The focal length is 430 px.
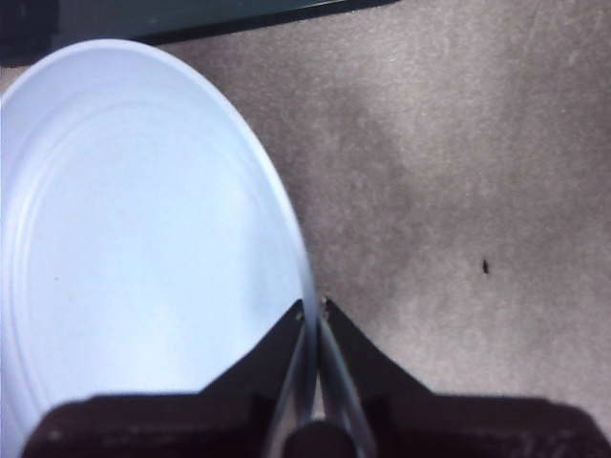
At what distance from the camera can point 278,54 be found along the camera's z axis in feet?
0.69

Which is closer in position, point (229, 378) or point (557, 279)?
point (229, 378)

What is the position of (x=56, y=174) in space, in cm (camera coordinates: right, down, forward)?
(-11.3, -2.4, 19.0)

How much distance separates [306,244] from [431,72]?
0.307 ft

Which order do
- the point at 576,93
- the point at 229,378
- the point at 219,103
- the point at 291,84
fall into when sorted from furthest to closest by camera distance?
the point at 291,84
the point at 576,93
the point at 219,103
the point at 229,378

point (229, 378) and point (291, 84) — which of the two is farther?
point (291, 84)

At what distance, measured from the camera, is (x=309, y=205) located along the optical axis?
0.20 metres

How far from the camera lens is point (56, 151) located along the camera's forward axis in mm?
188

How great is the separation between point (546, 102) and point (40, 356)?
246mm

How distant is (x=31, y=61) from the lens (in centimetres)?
25.0

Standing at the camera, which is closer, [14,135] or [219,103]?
[219,103]

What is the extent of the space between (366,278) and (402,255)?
1.9cm

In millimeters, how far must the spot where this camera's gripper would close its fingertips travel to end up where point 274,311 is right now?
35

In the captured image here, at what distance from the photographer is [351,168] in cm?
19.5

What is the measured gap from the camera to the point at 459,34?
18.5 centimetres

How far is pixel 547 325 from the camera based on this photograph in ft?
0.55

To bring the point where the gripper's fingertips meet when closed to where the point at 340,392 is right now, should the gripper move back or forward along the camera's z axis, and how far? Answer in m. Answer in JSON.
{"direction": "back", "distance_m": 0.031}

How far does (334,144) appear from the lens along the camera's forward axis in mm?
198

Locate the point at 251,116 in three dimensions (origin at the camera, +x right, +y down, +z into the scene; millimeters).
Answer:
(-30, -55, 212)

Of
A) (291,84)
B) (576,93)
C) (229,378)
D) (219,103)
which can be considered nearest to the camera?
(229,378)

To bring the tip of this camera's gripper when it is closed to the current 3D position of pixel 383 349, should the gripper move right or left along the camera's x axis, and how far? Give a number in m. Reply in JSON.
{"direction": "right", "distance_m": 0.029}

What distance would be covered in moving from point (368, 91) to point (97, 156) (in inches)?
4.76

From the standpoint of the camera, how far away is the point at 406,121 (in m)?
0.19

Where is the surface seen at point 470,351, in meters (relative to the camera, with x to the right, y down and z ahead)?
(0.064, 0.050, 0.176)

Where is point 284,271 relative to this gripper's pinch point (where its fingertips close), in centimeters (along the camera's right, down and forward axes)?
(-1.1, -1.4, 2.8)

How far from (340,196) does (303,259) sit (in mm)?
77

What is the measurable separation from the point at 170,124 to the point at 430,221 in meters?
0.11
